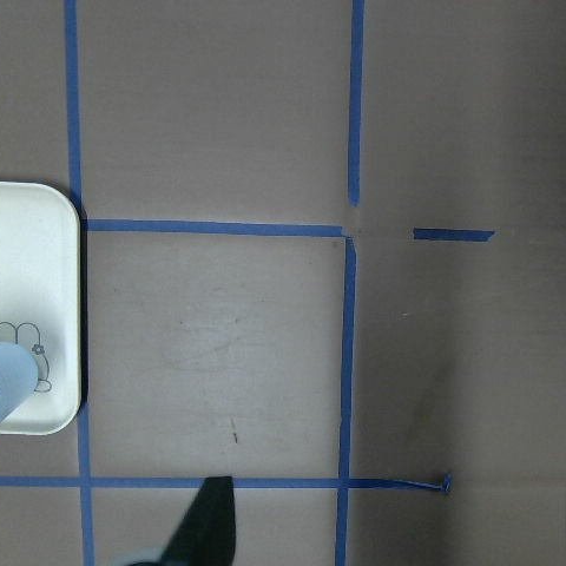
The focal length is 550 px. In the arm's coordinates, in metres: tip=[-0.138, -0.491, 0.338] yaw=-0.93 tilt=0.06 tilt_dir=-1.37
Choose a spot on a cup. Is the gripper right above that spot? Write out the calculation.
Cup: at (10, 366)
Spot straight below the gripper: (356, 300)
Gap right in the picture ≈ -0.285 m
Gap up in the picture ≈ -0.041 m
Picture right, in the arm's axes = (cos(yaw), sin(yaw)) = (cos(-0.93), sin(-0.93)) = (0.598, -0.802)
Picture up, in the arm's axes = (-sin(yaw), cos(yaw)) = (0.802, 0.598)
Move = gap right × picture right + gap up × picture up = -0.285 × (0.598, -0.802) + (-0.041) × (0.802, 0.598) = (-0.203, 0.204) m
Target = tip + move = (-0.138, -0.491) + (-0.203, 0.204) = (-0.341, -0.287) m
Distance to move = √((-0.203)² + 0.204²) = 0.288 m
Lined up (within 0.02 m)? 0.288 ≥ 0.02, so no
